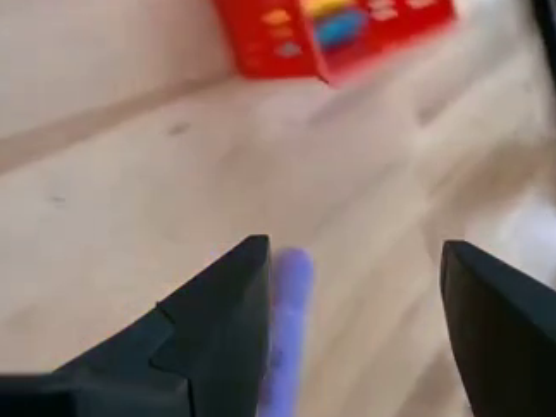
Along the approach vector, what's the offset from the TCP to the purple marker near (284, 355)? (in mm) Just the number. 115
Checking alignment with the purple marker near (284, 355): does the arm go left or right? left
